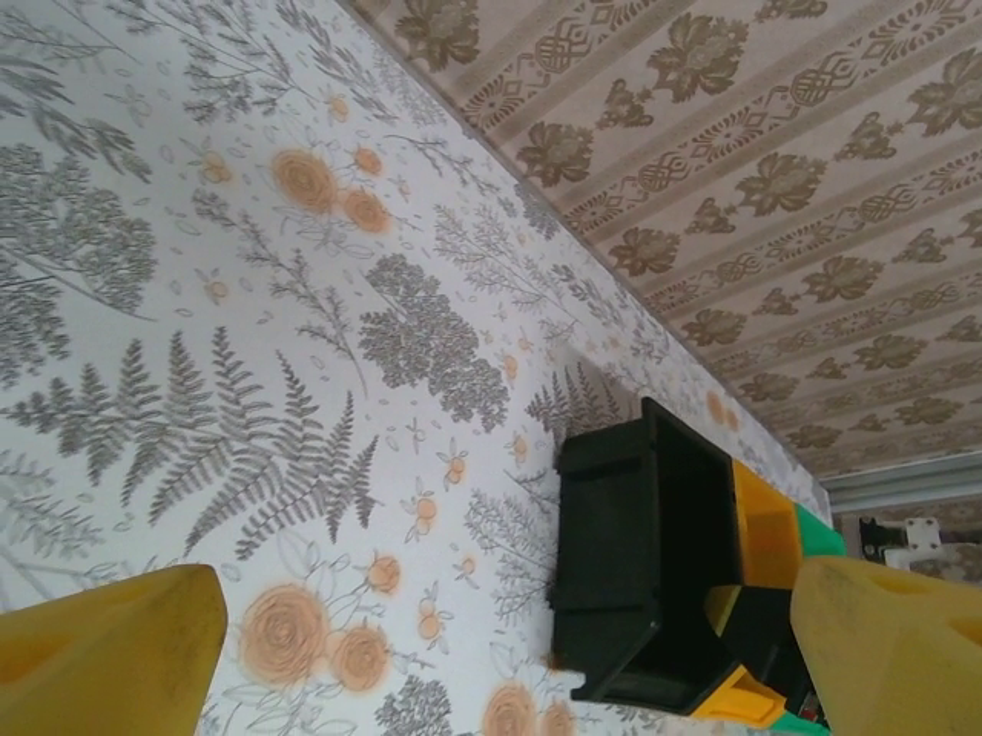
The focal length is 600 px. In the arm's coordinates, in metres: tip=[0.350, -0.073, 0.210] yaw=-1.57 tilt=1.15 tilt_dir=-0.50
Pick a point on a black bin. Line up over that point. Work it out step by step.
Black bin: at (645, 554)
Where the gripper would land: (114, 641)
Offset right in the image ≈ 0.237 m
Offset up in the image ≈ 0.049 m
Image right, in the arm's axes = (cos(yaw), sin(yaw)) = (cos(-1.57), sin(-1.57)) = (0.001, -1.000)
Image up, in the arm's axes = (-sin(yaw), cos(yaw)) = (1.000, 0.001)
Move = offset right × image right + offset up × image up = 0.237 × (0.001, -1.000) + 0.049 × (1.000, 0.001) = (0.049, -0.237) m
Target = tip + move = (0.350, -0.073) + (0.049, -0.237) = (0.399, -0.310) m
Length of the move = √(0.049² + (-0.237)²) = 0.242 m
Lined up before moving (within 0.02 m)? 0.242 ≥ 0.02, so no
